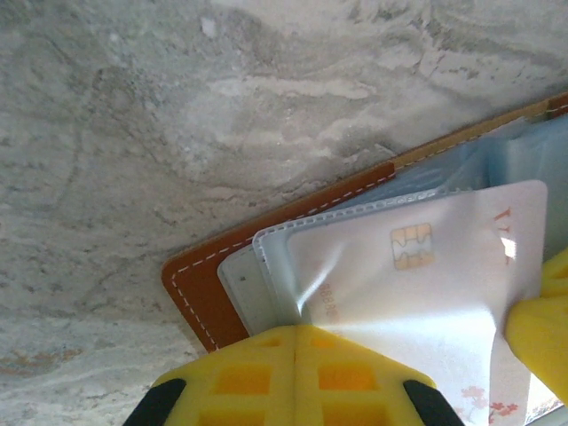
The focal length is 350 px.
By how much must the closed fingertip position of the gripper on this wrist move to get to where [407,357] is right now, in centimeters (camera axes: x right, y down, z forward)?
(3.1, 0.4, 0.0)

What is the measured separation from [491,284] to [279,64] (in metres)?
0.07

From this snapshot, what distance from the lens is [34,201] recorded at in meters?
0.06

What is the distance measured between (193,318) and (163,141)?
4.1 centimetres

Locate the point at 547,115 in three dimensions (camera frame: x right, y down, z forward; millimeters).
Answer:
(67, -25, 89)

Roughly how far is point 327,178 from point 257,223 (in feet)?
0.06

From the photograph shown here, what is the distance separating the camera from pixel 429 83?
7.7 centimetres

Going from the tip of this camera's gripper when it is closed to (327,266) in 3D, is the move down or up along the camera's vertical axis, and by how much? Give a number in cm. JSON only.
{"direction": "up", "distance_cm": 2.3}

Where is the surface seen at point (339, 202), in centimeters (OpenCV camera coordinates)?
(1.2, -0.2, 7.9)

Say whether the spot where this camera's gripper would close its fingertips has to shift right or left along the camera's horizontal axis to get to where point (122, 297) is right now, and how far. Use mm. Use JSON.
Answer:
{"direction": "left", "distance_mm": 37}

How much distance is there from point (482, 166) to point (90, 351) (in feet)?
0.33

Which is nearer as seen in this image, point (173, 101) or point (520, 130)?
point (173, 101)

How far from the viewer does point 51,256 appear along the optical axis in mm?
66

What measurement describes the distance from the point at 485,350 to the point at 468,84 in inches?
2.67

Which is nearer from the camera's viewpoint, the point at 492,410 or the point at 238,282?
the point at 238,282

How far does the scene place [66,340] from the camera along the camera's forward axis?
0.07m

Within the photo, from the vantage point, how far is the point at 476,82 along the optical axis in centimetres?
8.2

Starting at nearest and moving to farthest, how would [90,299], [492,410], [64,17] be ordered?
[64,17], [90,299], [492,410]

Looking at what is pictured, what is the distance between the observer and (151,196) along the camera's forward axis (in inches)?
2.66

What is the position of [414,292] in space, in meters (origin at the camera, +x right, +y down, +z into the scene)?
(0.030, 0.019, 0.082)

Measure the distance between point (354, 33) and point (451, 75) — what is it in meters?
0.03

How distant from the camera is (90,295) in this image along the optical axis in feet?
0.24

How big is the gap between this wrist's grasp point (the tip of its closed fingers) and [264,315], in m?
0.01

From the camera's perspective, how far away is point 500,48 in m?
0.08

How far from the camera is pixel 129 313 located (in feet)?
0.25

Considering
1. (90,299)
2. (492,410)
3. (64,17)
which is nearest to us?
(64,17)
